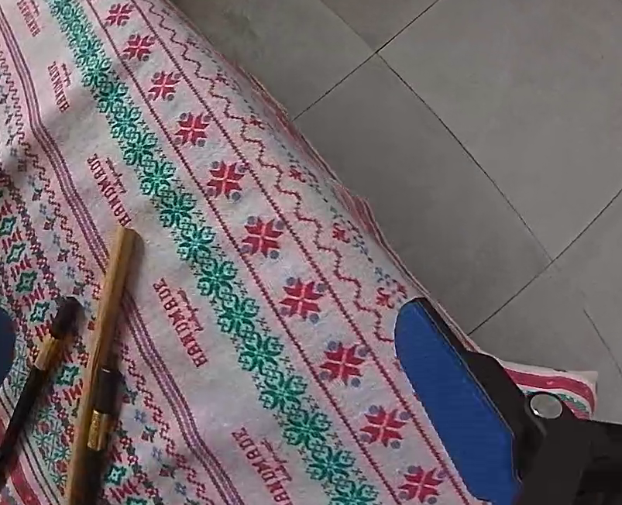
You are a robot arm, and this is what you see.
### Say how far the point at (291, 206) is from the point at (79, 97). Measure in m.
0.121

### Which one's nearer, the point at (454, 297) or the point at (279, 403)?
point at (279, 403)

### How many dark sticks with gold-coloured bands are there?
Two

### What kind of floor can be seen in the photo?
Grey tiled floor

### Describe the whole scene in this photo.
A white cloth with red, green and purple patterns and the word "HANDMADE" covers a surface above a grey tiled floor. A plain wooden stick and two dark sticks with gold-coloured bands lie on it at the lower left. Part of a gripper with a blue pad and black mount shows at the lower right.

